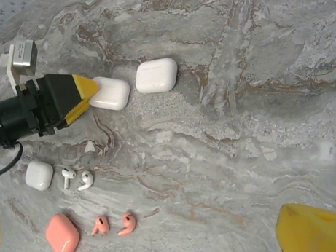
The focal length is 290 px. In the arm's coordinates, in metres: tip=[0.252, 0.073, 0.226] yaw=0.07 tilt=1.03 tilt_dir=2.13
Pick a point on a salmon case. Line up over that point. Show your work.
Salmon case: at (62, 235)
Spot straight below the gripper: (288, 227)
Gap right in the picture ≈ -0.284 m
Gap up in the picture ≈ 0.001 m
Picture right, in the arm's axes = (cos(yaw), sin(yaw)) = (cos(0.07), sin(0.07)) = (0.998, 0.070)
Picture up, in the arm's axes = (-sin(yaw), cos(yaw)) = (-0.070, 0.998)
Move = gap right * picture right + gap up * picture up = -0.284 * (0.998, 0.070) + 0.001 * (-0.070, 0.998) = (-0.284, -0.019) m
Target = tip + move = (0.252, 0.073) + (-0.284, -0.019) = (-0.032, 0.054) m
Length of the move = sqrt((-0.284)^2 + (-0.019)^2) = 0.285 m
Lined up before moving (within 0.02 m)? 0.285 >= 0.02, so no
